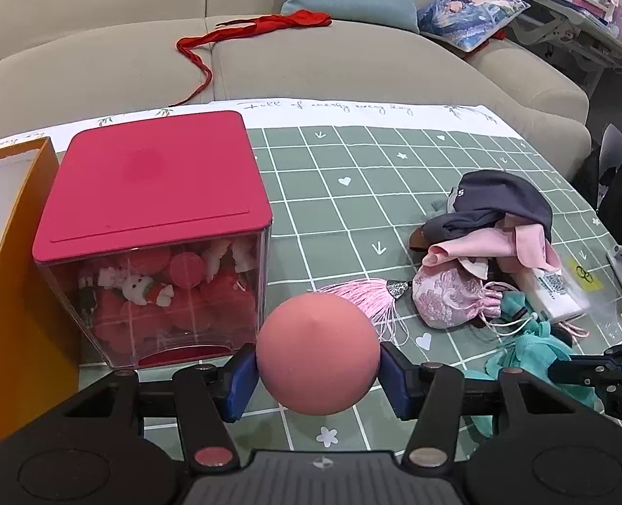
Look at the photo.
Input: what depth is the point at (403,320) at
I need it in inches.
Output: 11.0
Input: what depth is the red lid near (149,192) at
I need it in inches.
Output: 6.6
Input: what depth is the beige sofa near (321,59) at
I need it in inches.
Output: 25.8
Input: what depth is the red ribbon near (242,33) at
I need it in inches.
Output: 26.9
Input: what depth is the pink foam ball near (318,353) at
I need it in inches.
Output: 4.8
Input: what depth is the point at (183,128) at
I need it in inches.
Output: 8.3
